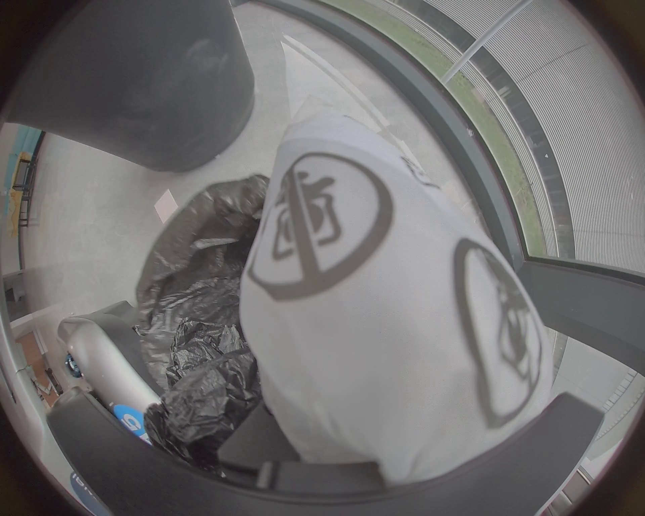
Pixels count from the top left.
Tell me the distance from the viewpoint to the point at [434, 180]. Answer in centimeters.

About 34.8 centimeters.

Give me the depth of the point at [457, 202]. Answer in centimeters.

About 35.2 centimeters.

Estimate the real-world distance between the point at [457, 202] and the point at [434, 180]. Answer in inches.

About 3.2 inches.

